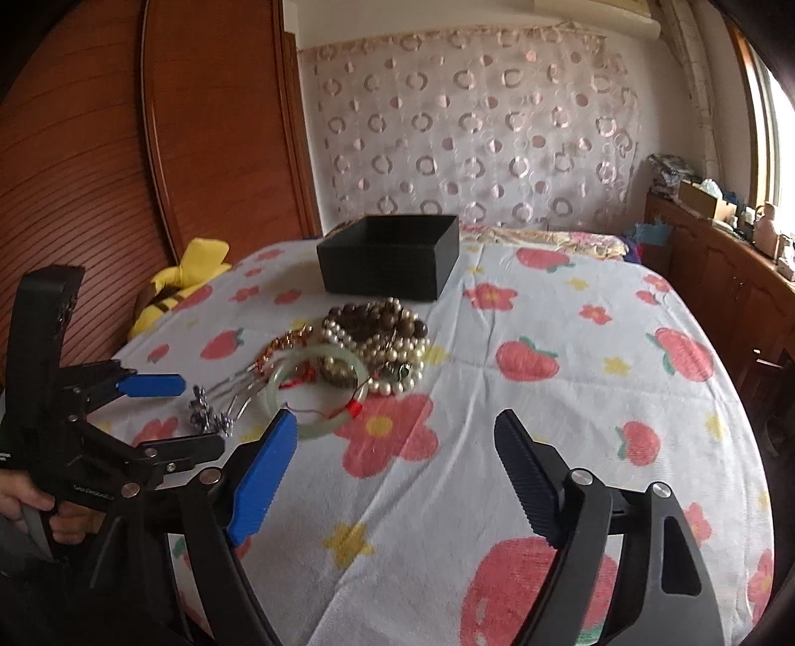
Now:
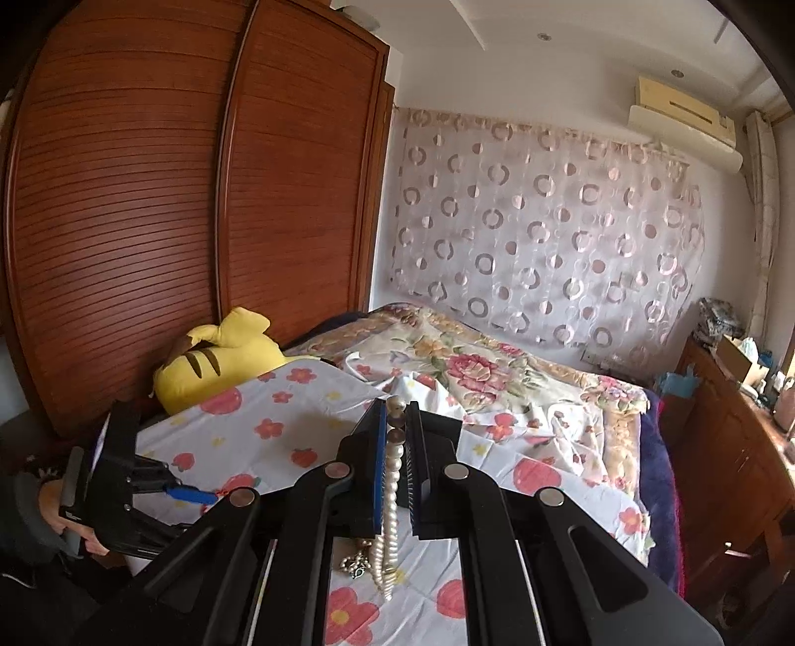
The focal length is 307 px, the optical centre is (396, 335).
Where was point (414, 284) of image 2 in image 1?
[363, 207]
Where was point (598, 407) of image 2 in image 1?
[578, 254]
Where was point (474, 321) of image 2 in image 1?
hidden
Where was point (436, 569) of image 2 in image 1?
[479, 338]
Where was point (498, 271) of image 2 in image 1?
[441, 169]
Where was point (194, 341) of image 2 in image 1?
[158, 286]
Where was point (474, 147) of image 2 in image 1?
[386, 64]
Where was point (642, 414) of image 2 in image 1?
[623, 255]
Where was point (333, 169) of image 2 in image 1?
[254, 108]
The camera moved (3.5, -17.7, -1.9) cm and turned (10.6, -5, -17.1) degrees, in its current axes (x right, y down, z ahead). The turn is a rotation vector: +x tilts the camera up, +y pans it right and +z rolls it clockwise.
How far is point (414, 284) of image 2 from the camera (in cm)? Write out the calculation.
Same point in image 1: (363, 207)
Lens distortion: too large to triangulate
Estimated depth ~ 238.4 cm
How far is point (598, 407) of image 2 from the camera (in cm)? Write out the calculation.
Same point in image 1: (578, 254)
Lens distortion: too large to triangulate
Estimated depth ~ 99.6 cm
